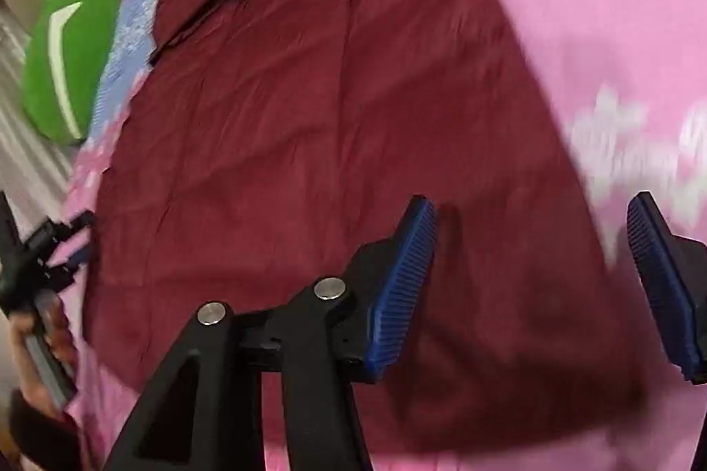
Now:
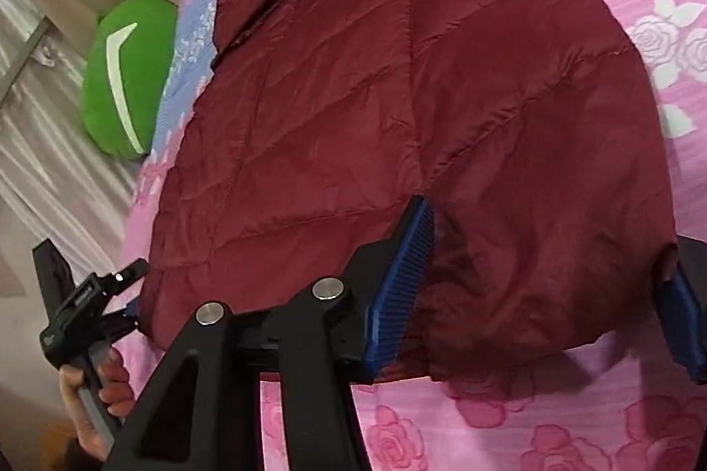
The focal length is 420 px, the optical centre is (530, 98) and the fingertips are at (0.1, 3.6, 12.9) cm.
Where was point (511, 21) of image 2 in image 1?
[446, 108]
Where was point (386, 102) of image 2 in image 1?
[314, 166]
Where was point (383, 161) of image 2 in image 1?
[310, 232]
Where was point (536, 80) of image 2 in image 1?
[468, 191]
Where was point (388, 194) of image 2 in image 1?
[314, 267]
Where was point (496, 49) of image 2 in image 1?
[424, 133]
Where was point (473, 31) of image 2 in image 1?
[405, 108]
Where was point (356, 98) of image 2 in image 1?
[285, 152]
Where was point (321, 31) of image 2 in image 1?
[255, 57]
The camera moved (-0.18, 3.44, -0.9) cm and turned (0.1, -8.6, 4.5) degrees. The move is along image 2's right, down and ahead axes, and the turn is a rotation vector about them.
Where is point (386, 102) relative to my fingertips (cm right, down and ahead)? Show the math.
Match in image 1: (314, 166)
Lens distortion: too large to triangulate
Depth ≈ 18.4 cm
Right of the camera ≈ -6.6 cm
Down from the camera ≈ 0.2 cm
Offset = (right, down, depth) - fingertips = (-6.6, 0.2, 18.4) - (0.1, 3.6, 12.9) = (-6.7, -3.4, 5.5) cm
Would the fingertips close on that exact spot? no
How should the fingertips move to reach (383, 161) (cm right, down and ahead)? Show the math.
Match in image 1: (310, 232)
Lens distortion: too large to triangulate
Depth ≈ 16.6 cm
Right of the camera ≈ -6.1 cm
Down from the camera ≈ 2.6 cm
Offset = (right, down, depth) - fingertips = (-6.1, 2.6, 16.6) - (0.1, 3.6, 12.9) = (-6.2, -1.0, 3.7) cm
Would the fingertips close on that exact spot? no
